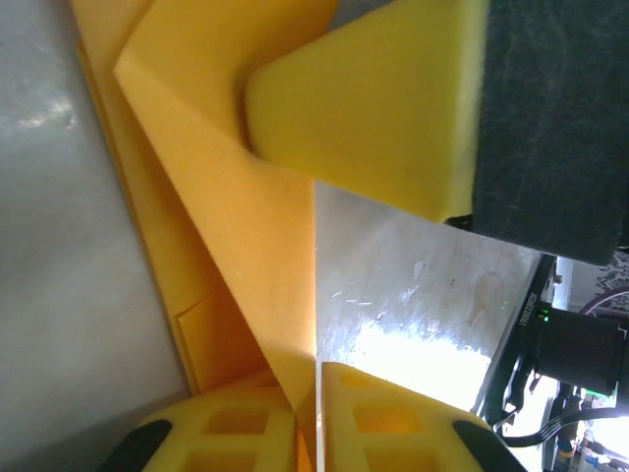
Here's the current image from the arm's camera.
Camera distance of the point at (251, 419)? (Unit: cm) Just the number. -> 7.1
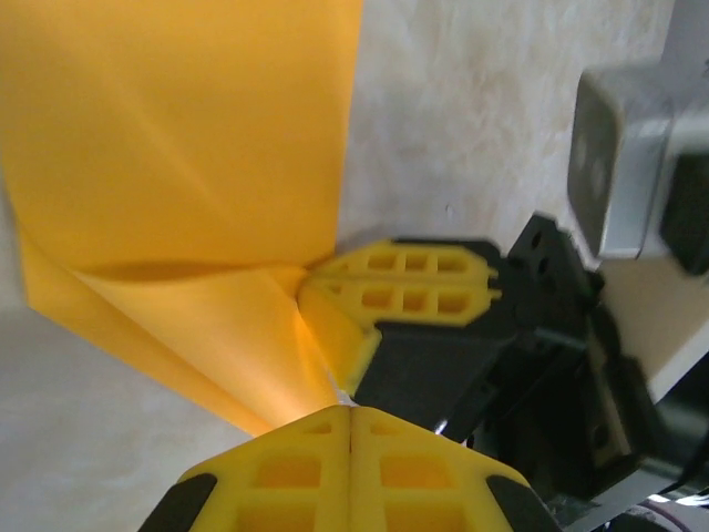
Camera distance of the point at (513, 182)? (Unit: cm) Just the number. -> 27.5
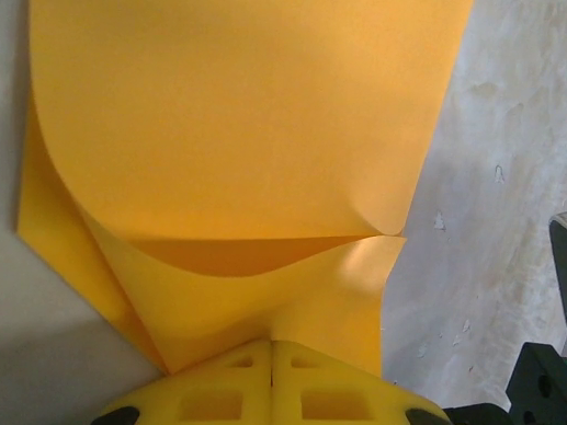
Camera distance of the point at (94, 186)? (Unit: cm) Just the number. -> 5.7
